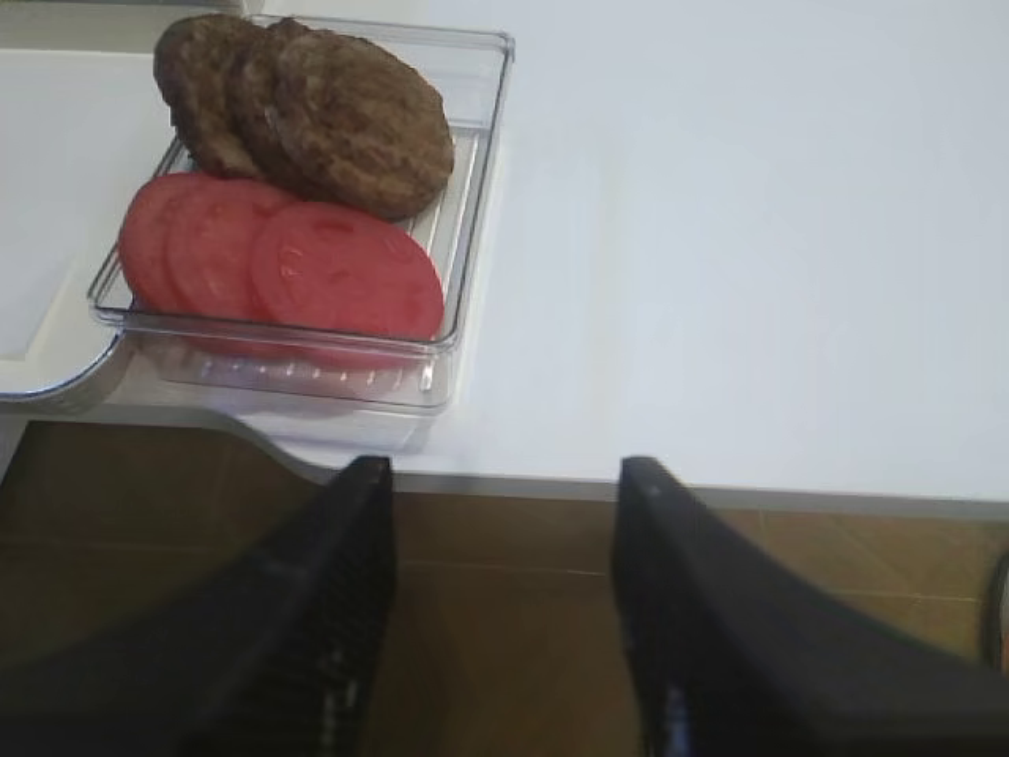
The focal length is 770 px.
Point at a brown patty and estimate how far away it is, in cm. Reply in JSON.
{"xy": [363, 126], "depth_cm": 34.6}
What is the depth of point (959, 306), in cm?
34.4
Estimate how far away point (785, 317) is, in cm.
33.9
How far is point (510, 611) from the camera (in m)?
1.119
